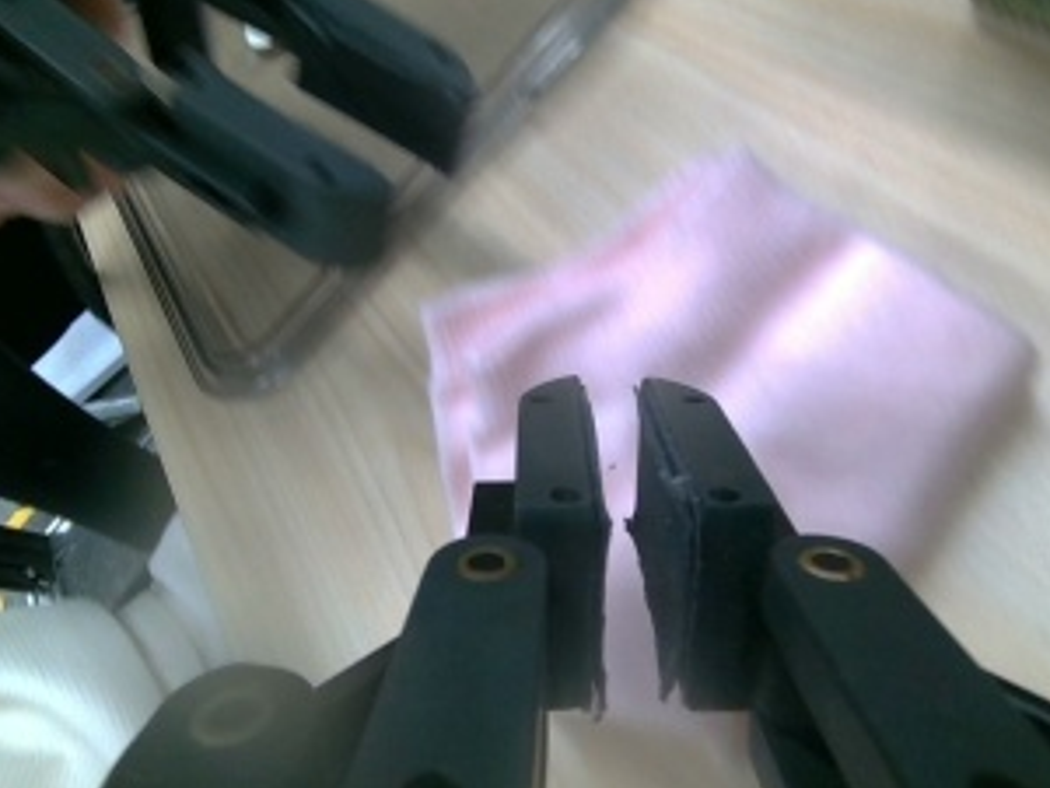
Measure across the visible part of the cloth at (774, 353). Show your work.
Real size: about 13.3 cm
Edges: (427, 329), (1027, 372)
Apparent size = sqrt((1027 - 427)^2 + (372 - 329)^2) = 602 px
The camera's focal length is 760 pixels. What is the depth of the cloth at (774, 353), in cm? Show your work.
Distance = focal length * real size / apparent size = 760 * 13.3 / 602 = 16.8 cm
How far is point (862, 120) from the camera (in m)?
0.161
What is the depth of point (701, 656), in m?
0.075
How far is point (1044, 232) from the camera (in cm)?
13.5
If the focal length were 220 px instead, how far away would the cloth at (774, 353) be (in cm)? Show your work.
Distance = focal length * real size / apparent size = 220 * 13.3 / 602 = 4.9 cm
